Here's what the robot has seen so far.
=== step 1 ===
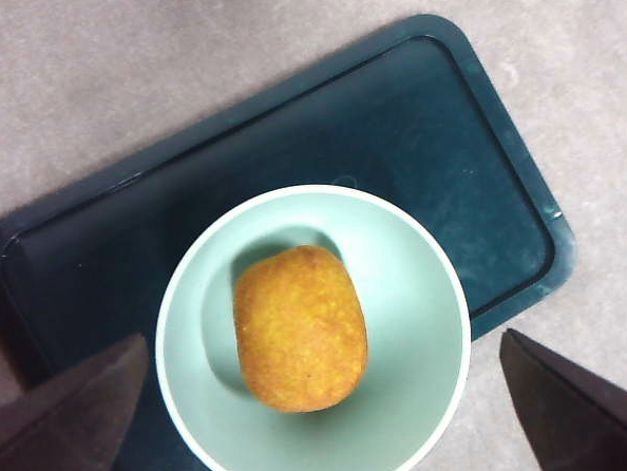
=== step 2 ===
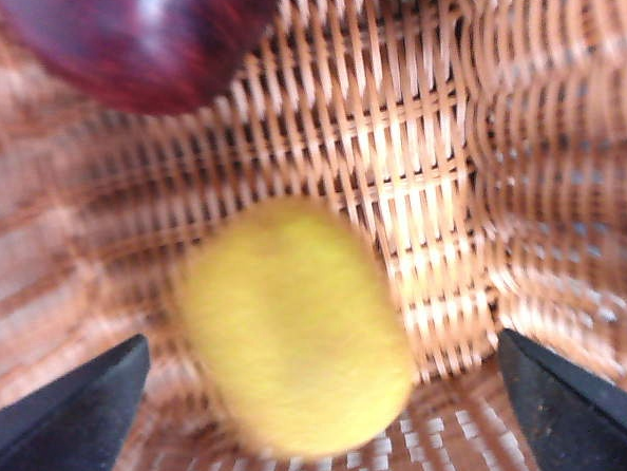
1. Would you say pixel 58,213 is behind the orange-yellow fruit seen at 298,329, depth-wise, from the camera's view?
yes
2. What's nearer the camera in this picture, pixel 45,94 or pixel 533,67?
pixel 533,67
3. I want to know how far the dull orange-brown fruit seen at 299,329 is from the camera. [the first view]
~19.7 cm
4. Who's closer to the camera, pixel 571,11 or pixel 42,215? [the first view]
pixel 42,215
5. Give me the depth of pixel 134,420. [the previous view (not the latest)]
~23.1 cm
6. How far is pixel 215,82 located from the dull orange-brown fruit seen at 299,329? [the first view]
~13.7 cm
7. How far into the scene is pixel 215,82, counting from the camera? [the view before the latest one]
~25.0 cm
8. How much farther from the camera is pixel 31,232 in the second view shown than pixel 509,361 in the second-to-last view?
3.1 cm
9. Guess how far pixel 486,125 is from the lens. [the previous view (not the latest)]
~25.5 cm
